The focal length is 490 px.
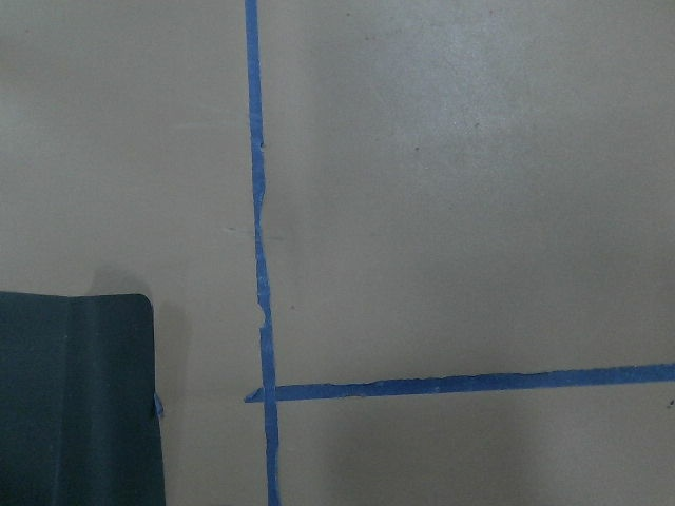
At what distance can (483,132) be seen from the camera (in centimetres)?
32.6

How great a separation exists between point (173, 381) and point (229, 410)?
49mm

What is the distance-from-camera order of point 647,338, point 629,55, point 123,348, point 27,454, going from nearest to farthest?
point 647,338 → point 629,55 → point 123,348 → point 27,454

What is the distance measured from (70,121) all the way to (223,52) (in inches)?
5.79

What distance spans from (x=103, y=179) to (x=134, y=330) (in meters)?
0.130

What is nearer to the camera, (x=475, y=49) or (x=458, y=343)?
(x=458, y=343)

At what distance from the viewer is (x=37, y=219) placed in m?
0.408

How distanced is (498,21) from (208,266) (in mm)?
268

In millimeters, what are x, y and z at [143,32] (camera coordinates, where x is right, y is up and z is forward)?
(-162, 183, 405)

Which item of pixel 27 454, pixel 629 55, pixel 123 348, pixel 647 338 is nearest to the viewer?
pixel 647 338

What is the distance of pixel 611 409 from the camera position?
0.942 ft

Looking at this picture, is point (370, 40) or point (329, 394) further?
point (370, 40)

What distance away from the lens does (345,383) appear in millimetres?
327

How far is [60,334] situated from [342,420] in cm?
23.5

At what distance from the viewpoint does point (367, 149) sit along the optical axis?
34.4 cm

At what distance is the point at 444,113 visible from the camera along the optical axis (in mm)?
334

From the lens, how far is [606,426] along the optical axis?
28.7 centimetres

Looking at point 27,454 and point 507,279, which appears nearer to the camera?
point 507,279

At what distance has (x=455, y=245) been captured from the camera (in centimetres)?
32.2

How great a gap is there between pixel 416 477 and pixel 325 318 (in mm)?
116

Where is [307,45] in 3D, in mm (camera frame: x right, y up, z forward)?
(-24, 154, 366)

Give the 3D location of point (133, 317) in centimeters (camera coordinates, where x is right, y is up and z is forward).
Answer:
(-15.0, -4.8, 35.6)

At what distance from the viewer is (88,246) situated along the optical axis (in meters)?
0.392
